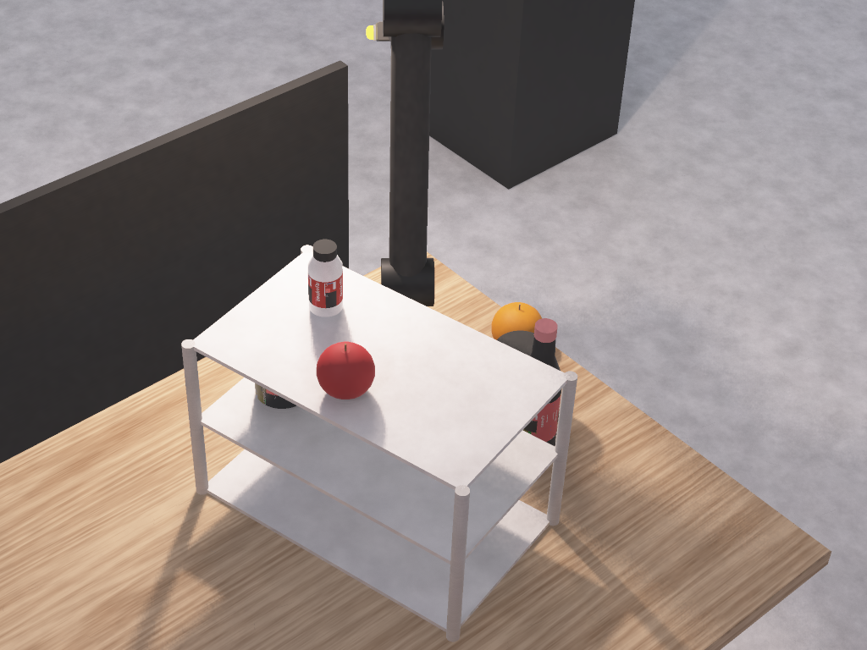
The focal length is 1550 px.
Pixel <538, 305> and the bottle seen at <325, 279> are 4.9 ft apart.
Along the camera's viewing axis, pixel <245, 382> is 6.8 ft out.
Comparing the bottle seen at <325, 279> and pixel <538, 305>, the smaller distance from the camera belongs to the bottle seen at <325, 279>.
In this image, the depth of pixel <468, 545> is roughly 6.2 ft.
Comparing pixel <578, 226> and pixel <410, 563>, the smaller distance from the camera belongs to pixel <410, 563>.
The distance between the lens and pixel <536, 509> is 6.9 ft.
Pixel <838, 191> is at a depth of 12.3 ft.
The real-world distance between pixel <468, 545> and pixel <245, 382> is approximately 1.3 ft.
